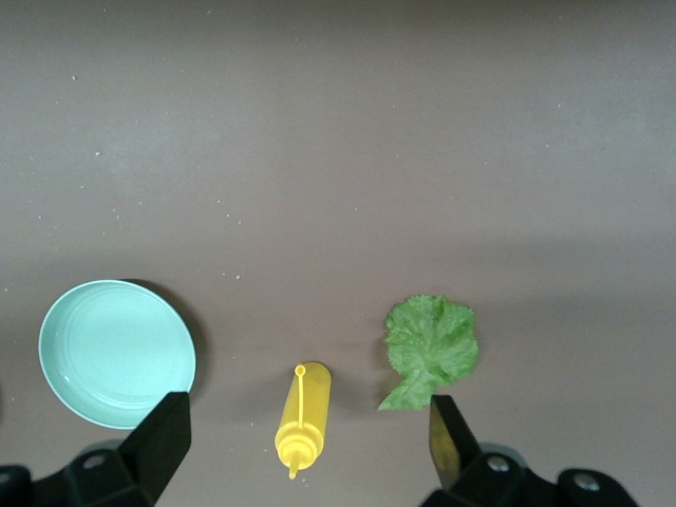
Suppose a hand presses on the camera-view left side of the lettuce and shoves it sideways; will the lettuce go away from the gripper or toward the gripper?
away from the gripper

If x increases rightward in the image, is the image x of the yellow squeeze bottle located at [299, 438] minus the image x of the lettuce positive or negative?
negative

